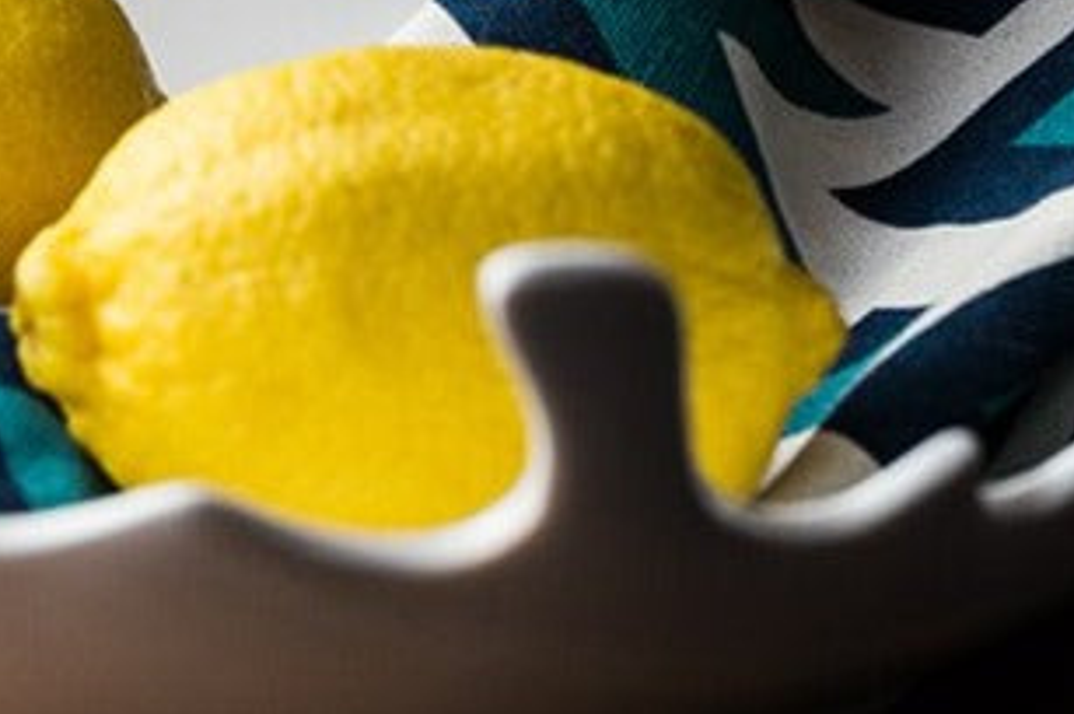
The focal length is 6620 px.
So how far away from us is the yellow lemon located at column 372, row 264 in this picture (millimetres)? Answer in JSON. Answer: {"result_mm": 709}
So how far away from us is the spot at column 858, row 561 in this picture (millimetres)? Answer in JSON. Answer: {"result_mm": 688}
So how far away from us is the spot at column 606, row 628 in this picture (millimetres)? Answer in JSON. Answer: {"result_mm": 683}
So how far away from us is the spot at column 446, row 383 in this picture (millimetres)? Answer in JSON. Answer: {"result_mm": 705}
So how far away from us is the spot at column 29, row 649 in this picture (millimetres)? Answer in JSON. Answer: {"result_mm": 685}
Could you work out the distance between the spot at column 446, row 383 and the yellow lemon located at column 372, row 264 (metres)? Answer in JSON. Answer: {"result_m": 0.015}
